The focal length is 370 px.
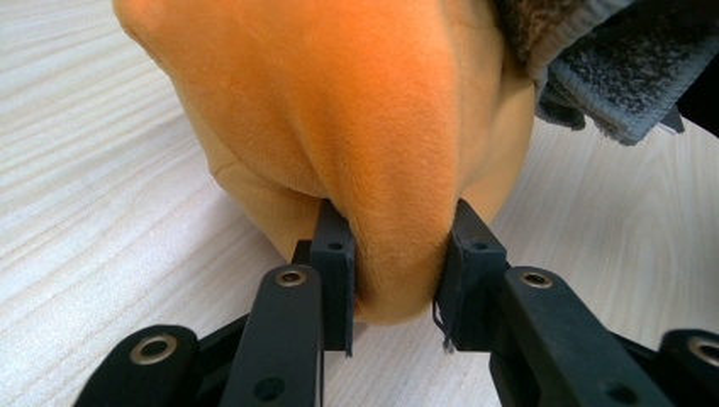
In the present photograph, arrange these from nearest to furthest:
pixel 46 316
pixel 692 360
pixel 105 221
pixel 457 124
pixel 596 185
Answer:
1. pixel 692 360
2. pixel 457 124
3. pixel 46 316
4. pixel 105 221
5. pixel 596 185

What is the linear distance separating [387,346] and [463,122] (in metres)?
0.09

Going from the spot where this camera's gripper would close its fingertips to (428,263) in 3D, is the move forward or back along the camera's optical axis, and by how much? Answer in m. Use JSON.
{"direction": "back", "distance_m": 0.028}

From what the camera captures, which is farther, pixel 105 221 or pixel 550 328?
pixel 105 221

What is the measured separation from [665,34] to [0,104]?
253 mm

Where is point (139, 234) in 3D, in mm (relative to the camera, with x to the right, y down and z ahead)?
(-84, 12, 140)

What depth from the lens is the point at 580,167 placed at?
0.24 metres

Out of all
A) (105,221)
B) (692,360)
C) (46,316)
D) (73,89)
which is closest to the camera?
(692,360)

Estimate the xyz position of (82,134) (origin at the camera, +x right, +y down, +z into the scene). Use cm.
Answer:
(-12.1, -3.0, 15.9)

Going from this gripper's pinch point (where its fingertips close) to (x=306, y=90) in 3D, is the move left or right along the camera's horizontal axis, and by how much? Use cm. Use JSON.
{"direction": "left", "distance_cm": 2.0}

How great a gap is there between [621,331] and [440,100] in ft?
0.55

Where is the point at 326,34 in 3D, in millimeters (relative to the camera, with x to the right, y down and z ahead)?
(-8, -38, 83)

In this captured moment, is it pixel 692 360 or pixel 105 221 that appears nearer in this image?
pixel 692 360

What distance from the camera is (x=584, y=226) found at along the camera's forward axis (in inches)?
8.23

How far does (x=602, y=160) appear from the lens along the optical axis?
254 millimetres

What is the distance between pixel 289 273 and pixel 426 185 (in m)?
0.03

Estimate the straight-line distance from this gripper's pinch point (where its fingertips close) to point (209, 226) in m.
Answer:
0.08

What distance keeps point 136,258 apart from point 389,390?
0.339 feet

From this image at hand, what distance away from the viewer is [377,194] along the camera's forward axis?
0.254 feet

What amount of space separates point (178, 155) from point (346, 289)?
125 millimetres

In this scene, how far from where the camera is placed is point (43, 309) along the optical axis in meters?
0.12

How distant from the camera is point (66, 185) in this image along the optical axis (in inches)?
5.66

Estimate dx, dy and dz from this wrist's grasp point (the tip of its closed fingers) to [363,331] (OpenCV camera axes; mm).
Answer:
(-8, 41, 27)

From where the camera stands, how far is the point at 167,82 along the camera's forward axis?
191mm

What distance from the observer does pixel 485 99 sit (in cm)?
9.2

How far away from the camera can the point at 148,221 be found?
144 millimetres

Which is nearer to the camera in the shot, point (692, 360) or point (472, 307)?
point (692, 360)
